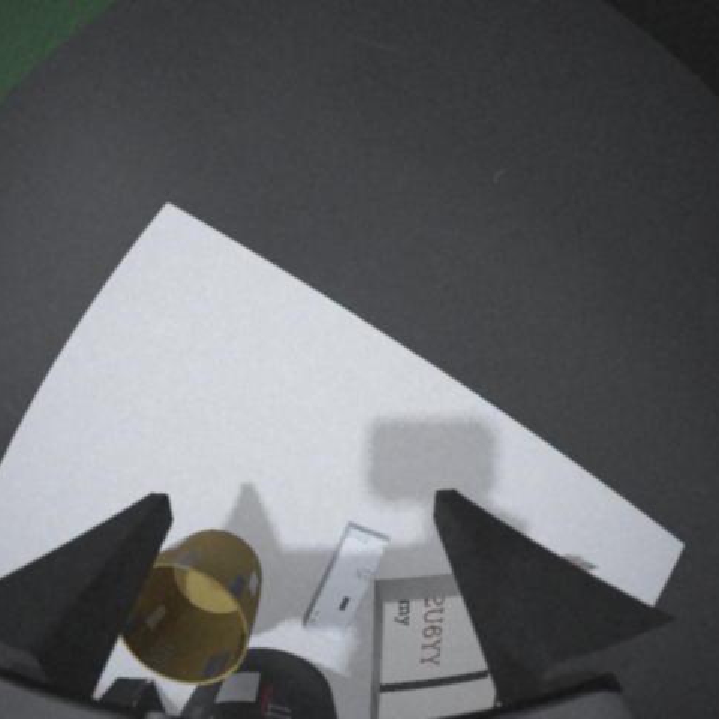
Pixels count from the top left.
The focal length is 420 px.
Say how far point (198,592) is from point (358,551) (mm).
approx. 90mm
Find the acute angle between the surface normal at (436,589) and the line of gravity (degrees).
approx. 90°
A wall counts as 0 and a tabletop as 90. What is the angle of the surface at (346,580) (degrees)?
approx. 90°
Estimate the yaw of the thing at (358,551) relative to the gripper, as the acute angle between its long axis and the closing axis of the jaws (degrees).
approx. 66°
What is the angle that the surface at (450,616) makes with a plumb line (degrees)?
approx. 90°
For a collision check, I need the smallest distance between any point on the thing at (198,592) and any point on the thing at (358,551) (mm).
approx. 26mm
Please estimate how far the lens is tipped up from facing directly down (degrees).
approx. 11°
